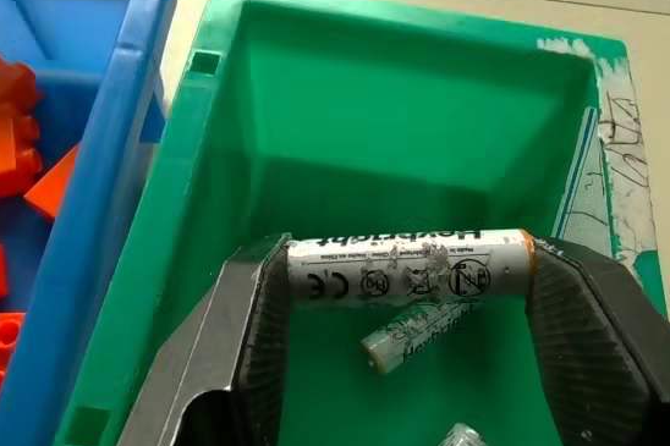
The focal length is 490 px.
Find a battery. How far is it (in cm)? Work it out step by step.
Pixel: (404, 268)
Edge pixels: (409, 234), (412, 301)
Apparent span = sqrt((412 - 409)^2 + (301 - 234)^2) = 67 px
Real span: about 1.3 cm
Distance from the camera = focal length * real span / apparent span = 490 * 1.3 / 67 = 9.5 cm
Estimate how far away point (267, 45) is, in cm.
15.1
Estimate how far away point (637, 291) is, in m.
0.069
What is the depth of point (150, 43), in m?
0.146
